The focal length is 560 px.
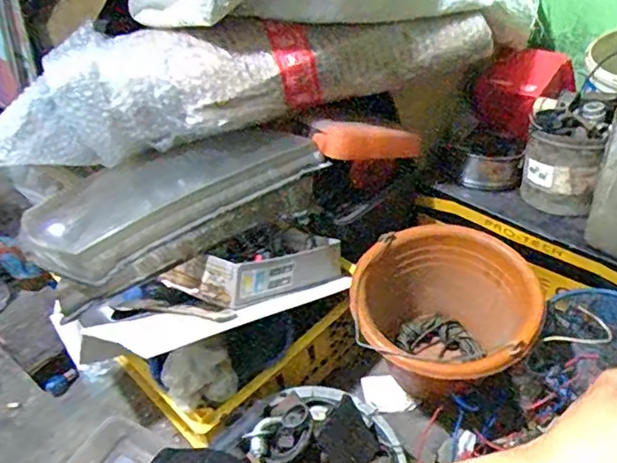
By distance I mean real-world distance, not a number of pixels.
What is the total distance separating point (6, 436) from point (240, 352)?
39.5 cm

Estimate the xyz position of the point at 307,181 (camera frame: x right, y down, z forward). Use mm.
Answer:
(-1, -68, 758)

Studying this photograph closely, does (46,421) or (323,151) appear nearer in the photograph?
(323,151)

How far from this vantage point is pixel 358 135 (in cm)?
77.3

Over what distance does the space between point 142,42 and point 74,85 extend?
0.320 feet

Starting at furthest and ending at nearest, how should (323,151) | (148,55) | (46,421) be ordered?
(46,421), (323,151), (148,55)

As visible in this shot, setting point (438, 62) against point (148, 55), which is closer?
point (148, 55)

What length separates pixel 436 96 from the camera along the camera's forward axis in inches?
32.23

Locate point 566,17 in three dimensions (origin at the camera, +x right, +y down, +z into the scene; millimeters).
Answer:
(464, -385, 964)

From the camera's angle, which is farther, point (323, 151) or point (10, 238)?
point (10, 238)

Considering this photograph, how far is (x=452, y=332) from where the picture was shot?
83.4cm

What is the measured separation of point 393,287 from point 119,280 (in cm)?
39.1

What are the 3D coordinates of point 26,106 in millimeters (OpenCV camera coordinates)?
(-311, -140, 637)

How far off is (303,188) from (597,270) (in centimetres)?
43.9

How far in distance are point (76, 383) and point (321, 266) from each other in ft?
1.351

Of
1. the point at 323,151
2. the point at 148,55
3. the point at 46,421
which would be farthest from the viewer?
the point at 46,421

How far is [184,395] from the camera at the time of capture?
2.145ft

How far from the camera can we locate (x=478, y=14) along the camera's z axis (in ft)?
2.537

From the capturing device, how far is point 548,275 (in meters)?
0.827

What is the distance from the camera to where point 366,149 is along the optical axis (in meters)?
0.789

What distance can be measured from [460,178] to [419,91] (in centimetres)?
20.6

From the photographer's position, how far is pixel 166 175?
75.2 cm

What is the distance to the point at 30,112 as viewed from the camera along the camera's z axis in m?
0.641
